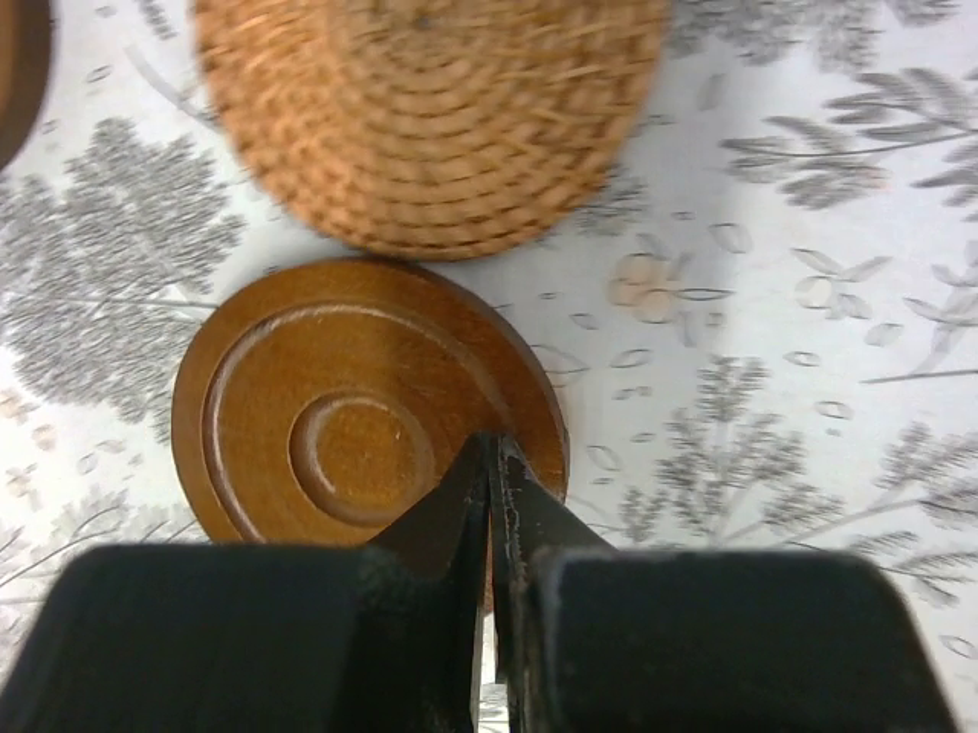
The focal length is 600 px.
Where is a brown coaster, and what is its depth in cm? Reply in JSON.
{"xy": [338, 382], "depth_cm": 15.4}
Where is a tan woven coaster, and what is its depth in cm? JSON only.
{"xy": [419, 129], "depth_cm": 13.6}
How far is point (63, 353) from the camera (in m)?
0.177
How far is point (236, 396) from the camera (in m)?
0.159
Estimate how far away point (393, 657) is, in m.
0.036
